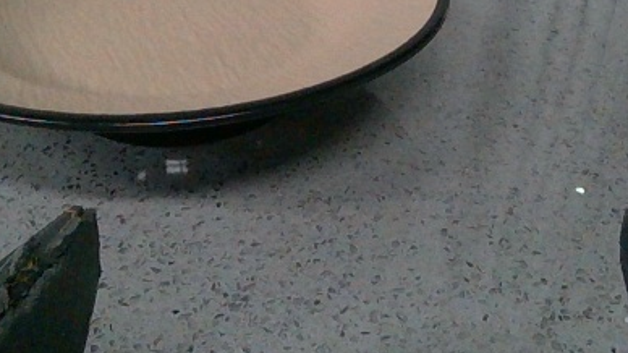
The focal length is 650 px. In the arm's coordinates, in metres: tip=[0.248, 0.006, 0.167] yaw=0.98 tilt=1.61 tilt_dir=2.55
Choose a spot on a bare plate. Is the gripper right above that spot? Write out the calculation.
Bare plate: at (164, 2)
Going straight down, the gripper lands: below the image
Gap right in the image ≈ -0.069 m
Gap up in the image ≈ 0.213 m
Image right, in the arm's axes = (cos(yaw), sin(yaw)) = (cos(0.98), sin(0.98)) = (0.557, 0.830)
Image up, in the arm's axes = (-sin(yaw), cos(yaw)) = (-0.830, 0.557)
Move = gap right * image right + gap up * image up = -0.069 * (0.557, 0.830) + 0.213 * (-0.830, 0.557) = (-0.215, 0.061) m
Target = tip + move = (0.248, 0.006) + (-0.215, 0.061) = (0.033, 0.067) m
Length of the move = sqrt((-0.215)^2 + 0.061^2) = 0.223 m
Lined up (within 0.02 m)? 0.223 >= 0.02, so no
